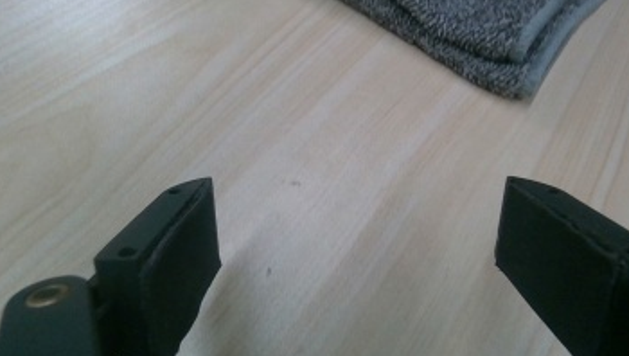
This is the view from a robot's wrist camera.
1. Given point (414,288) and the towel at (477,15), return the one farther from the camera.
The towel at (477,15).
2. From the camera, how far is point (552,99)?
0.163 m.
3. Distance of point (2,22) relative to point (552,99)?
0.233 m.
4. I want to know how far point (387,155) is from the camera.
0.143 m.
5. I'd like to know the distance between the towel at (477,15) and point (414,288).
0.119 m.
